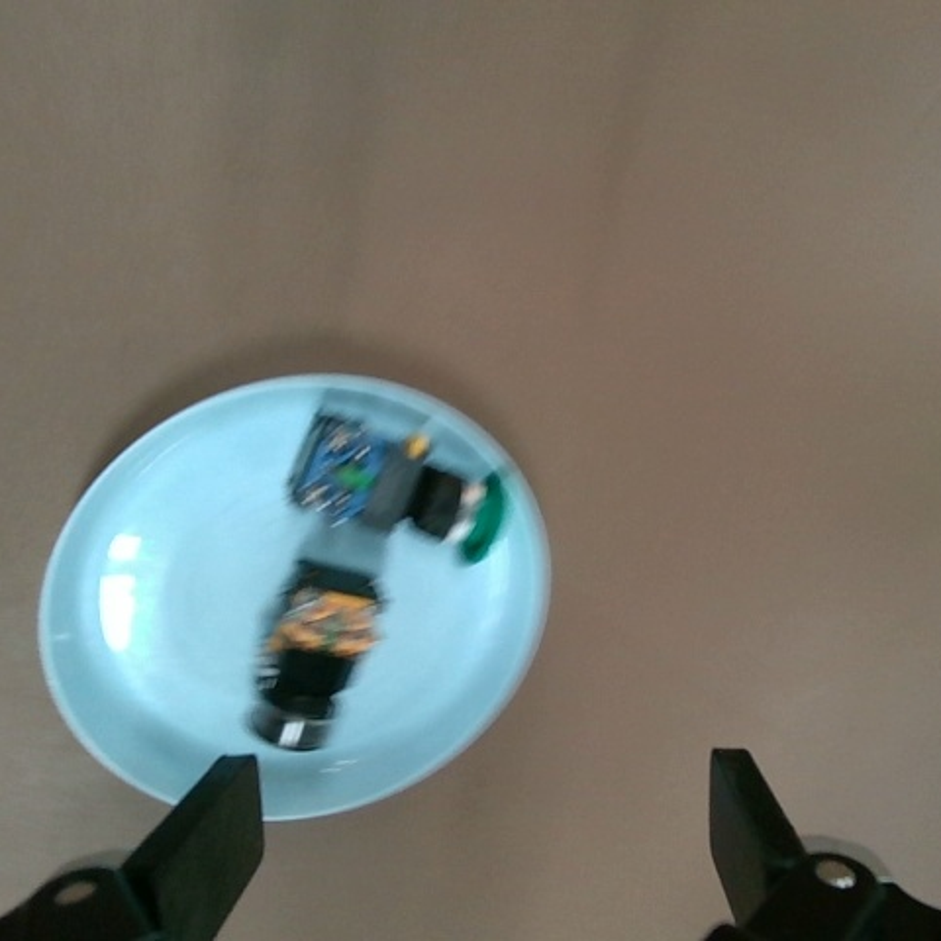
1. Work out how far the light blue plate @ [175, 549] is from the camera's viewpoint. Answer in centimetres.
28.1 centimetres.
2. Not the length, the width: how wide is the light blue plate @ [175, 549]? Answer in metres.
0.186 metres.
